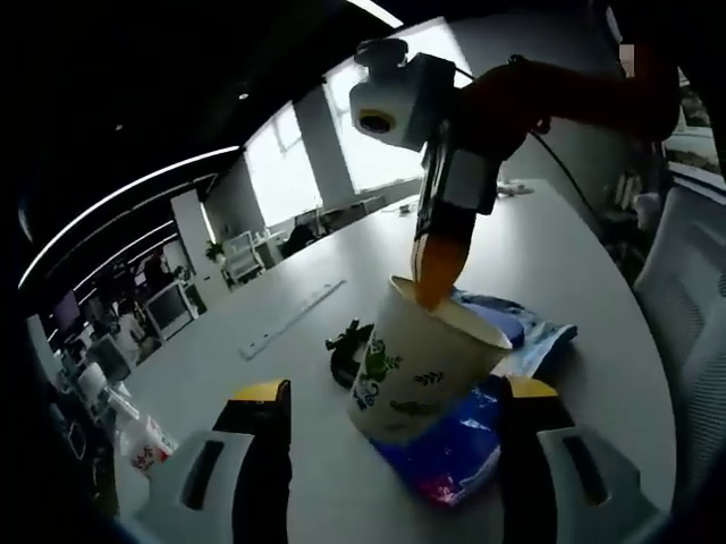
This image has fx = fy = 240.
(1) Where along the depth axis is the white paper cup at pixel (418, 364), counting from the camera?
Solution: I'd say 0.100 m.
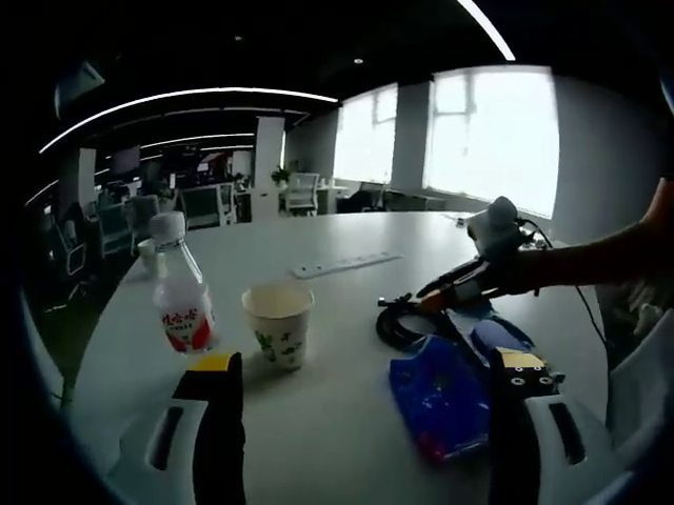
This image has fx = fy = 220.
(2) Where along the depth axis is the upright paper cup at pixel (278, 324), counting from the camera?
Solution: I'd say 0.183 m.
